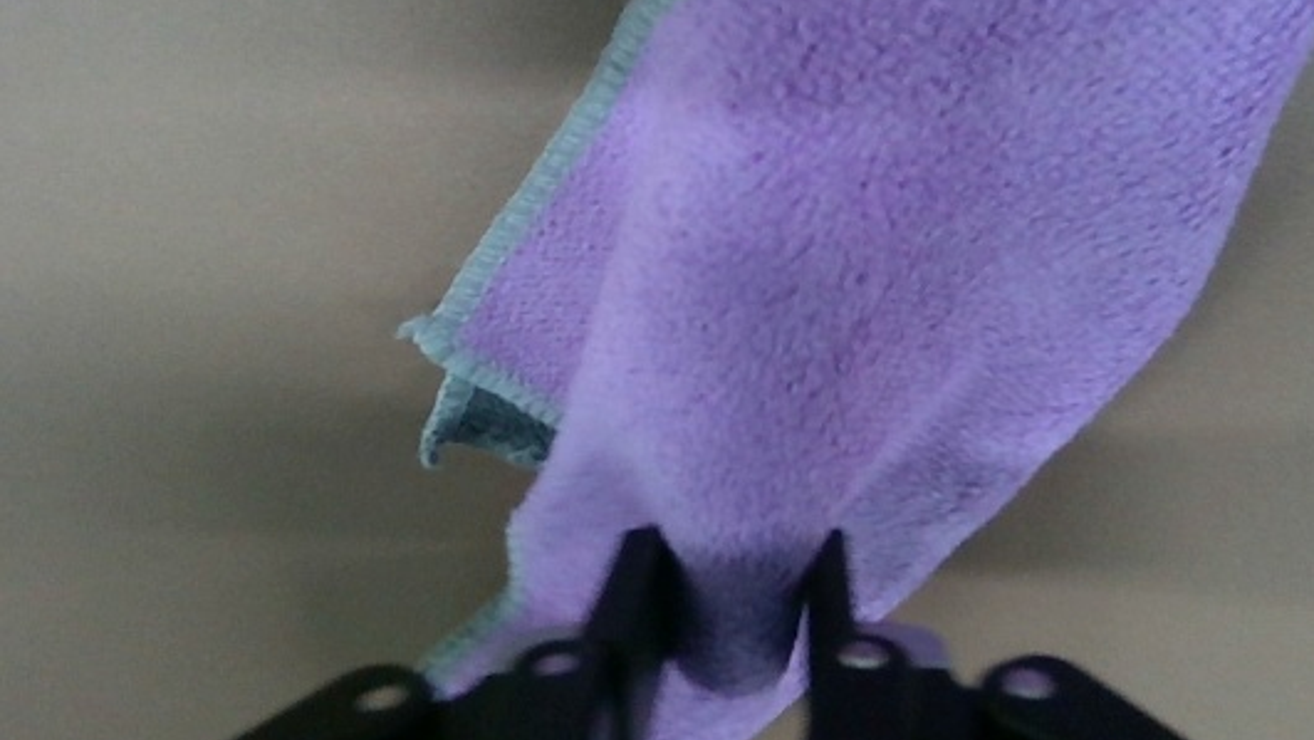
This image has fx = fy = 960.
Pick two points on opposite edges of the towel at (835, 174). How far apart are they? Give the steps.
Physical size ≈ 8.9 cm
Edge pixels: (616, 25), (1129, 375)
Apparent size = √((1129 - 616)² + (375 - 25)²) = 621 px
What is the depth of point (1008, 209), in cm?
12.5
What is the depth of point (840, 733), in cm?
9.8
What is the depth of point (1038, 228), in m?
0.126
